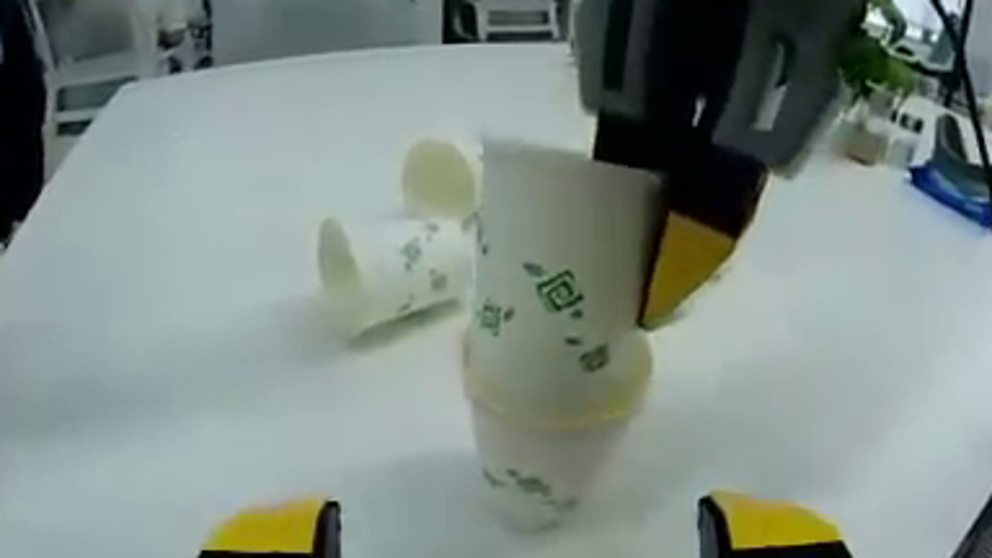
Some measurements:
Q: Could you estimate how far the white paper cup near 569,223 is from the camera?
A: 15.2 centimeters
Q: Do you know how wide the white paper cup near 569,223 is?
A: 5.2 centimeters
